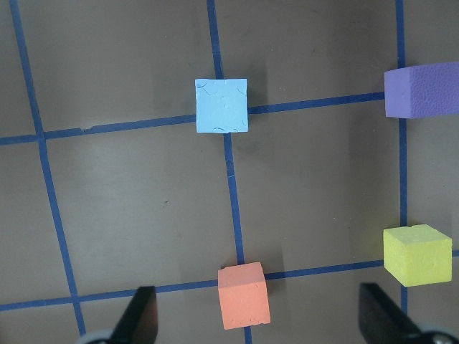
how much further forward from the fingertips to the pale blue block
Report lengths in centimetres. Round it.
23
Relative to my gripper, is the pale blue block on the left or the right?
left
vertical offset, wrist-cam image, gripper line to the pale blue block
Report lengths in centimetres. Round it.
up: 12
